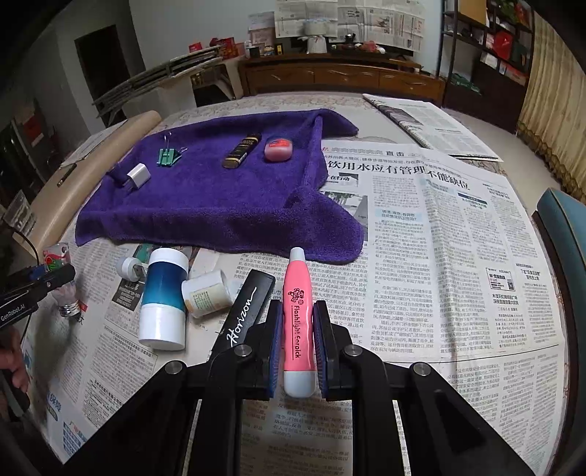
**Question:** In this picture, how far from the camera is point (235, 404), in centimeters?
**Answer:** Estimated at 5.0cm.

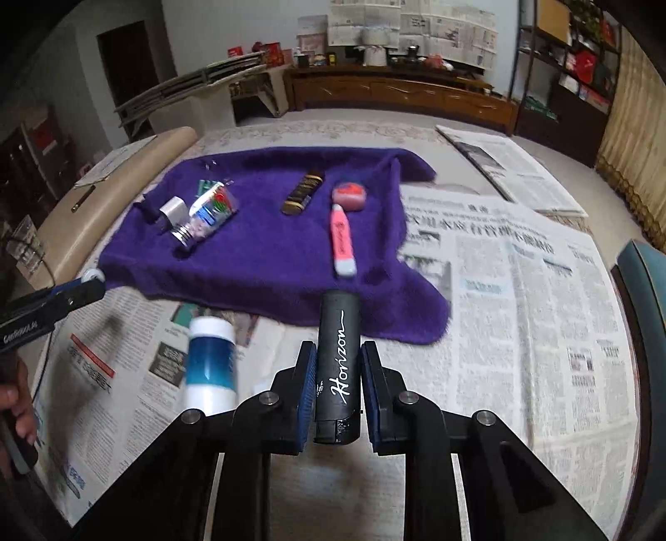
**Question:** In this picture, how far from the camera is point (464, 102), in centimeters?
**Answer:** Estimated at 137.5cm.

